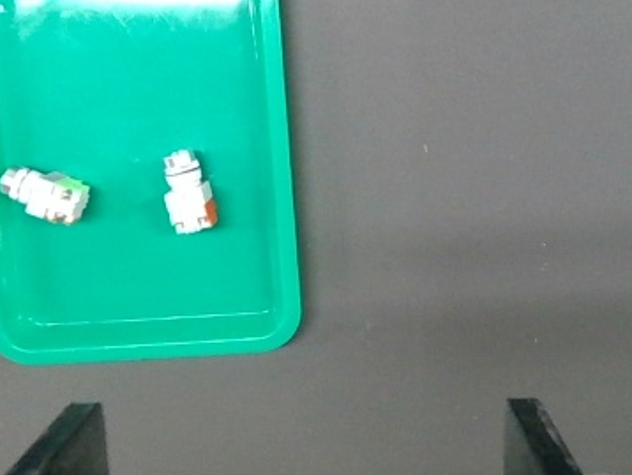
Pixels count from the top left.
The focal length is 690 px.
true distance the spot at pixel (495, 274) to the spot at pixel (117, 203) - 33cm
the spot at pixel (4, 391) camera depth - 64cm
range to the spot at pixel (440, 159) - 57cm
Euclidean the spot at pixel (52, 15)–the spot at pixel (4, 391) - 33cm
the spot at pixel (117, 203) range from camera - 59cm
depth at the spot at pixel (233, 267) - 60cm
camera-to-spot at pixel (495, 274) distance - 59cm
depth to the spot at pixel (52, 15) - 55cm
